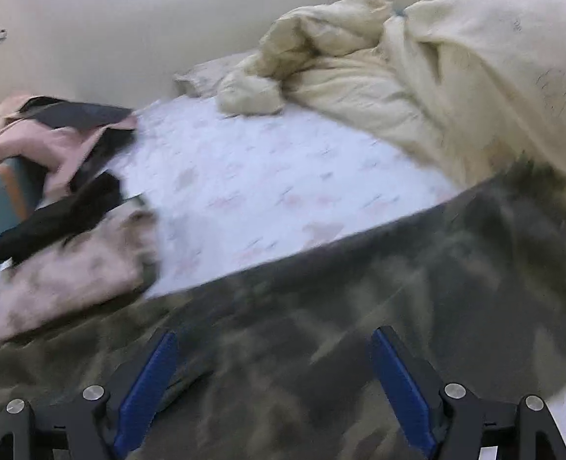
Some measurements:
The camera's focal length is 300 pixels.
**Question:** What distance separates the pink garment at pixel (57, 142) from the camera?
**Answer:** 67.3 centimetres.

**Question:** Tell me: the bed at pixel (248, 171) or the spot at pixel (507, 88), which is nearer the camera?
**Answer:** The spot at pixel (507, 88).

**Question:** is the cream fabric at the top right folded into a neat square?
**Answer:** No, it's bunched up and crumpled.

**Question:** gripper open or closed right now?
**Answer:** It's open, with the two blue fingers spread well apart.

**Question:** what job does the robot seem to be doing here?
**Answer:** It looks like it's handling or sorting loose clothes and fabric on a bed.

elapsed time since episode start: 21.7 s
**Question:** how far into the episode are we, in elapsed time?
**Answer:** 21.7 s

